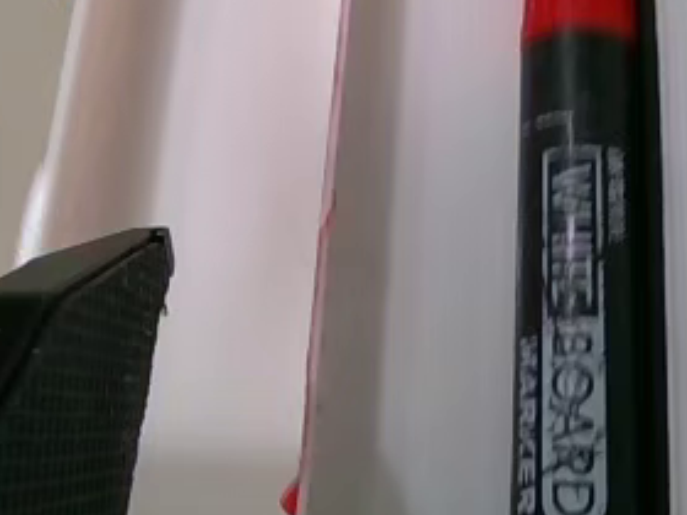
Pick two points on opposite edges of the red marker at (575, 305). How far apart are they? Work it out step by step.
True span ≈ 1.6 cm
Edge pixels: (516, 305), (636, 305)
Span in pixels = 636 - 516 = 120 px
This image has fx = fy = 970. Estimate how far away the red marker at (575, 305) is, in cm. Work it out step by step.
Distance from the camera = focal length * true span / span in pixels = 970 * 1.6 / 120 = 12.9 cm
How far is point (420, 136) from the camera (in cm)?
15.5
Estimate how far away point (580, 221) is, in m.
0.133
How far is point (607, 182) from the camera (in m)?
0.134
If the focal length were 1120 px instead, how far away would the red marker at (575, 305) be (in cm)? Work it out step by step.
Distance from the camera = focal length * true span / span in pixels = 1120 * 1.6 / 120 = 14.9 cm
